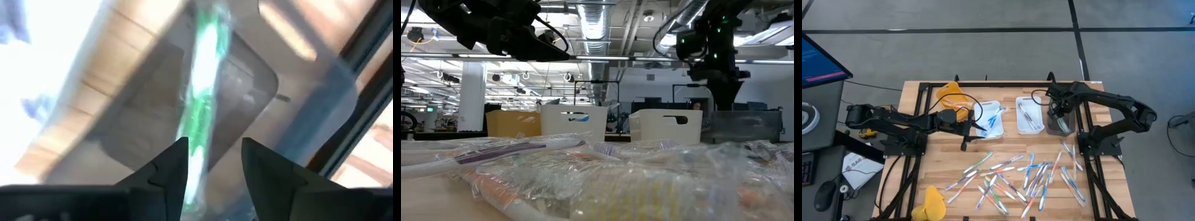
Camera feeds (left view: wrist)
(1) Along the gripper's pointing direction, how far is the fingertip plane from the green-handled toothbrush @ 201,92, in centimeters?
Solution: 9
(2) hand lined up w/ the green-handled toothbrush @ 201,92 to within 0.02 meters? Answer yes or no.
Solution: Yes
